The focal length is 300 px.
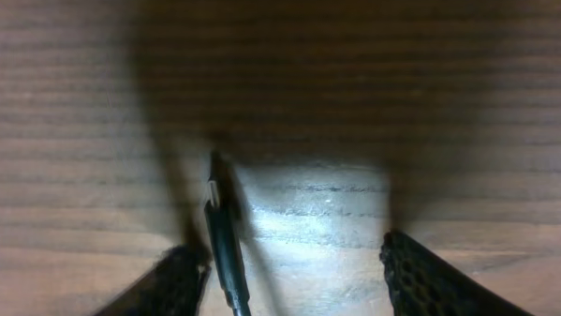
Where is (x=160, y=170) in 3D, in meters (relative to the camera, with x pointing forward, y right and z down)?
(0.083, -0.033, 0.003)

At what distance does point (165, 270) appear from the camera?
0.08 m

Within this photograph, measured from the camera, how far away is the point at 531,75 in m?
0.07

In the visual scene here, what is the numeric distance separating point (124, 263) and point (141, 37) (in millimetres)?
74

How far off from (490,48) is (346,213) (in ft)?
0.18

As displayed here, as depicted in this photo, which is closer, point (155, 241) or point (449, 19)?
point (449, 19)

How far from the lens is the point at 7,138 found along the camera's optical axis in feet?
0.26

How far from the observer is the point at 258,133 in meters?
0.08

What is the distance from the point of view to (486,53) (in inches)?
2.62

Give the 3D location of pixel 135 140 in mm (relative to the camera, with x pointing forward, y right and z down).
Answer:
(79, -38, -5)

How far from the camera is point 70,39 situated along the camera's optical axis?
0.218 ft

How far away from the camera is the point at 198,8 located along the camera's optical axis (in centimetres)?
6.3

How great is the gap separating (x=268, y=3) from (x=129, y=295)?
70 mm

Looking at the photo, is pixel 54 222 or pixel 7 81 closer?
pixel 7 81

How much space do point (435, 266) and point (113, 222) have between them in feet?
0.30

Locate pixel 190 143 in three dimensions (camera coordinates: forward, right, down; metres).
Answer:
(0.079, -0.023, -0.004)

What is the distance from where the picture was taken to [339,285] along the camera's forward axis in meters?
0.10

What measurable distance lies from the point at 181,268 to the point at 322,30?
0.07 metres

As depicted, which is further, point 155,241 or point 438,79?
point 155,241

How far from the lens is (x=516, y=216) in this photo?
0.09 metres

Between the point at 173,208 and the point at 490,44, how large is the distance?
0.09 meters
